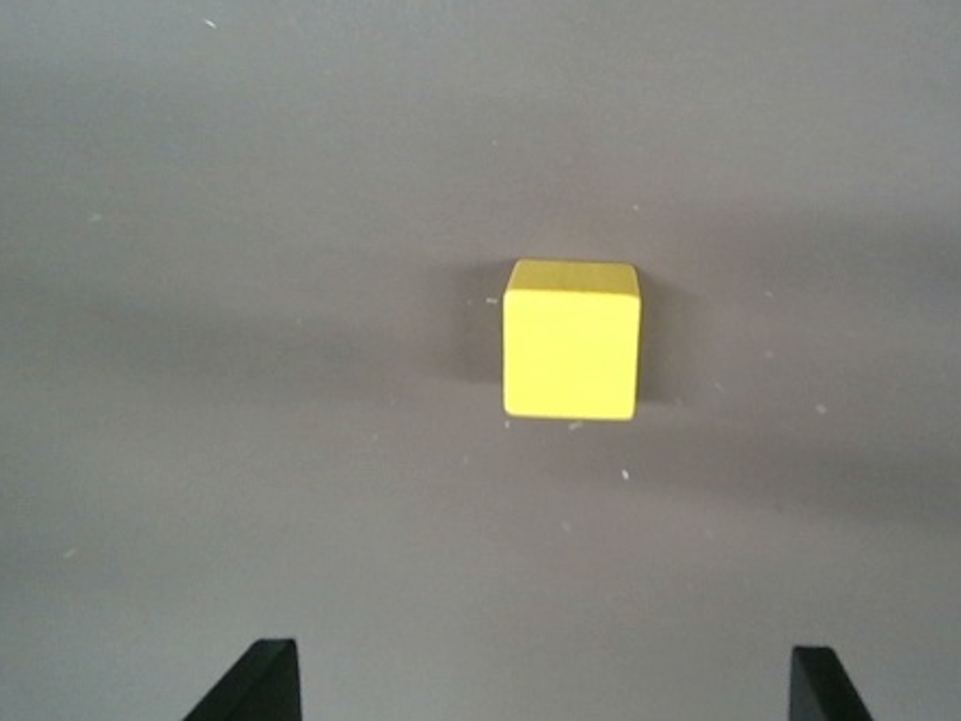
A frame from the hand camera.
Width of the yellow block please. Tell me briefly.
Just about 5.0cm.
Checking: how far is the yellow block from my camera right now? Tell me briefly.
Roughly 30.9cm.
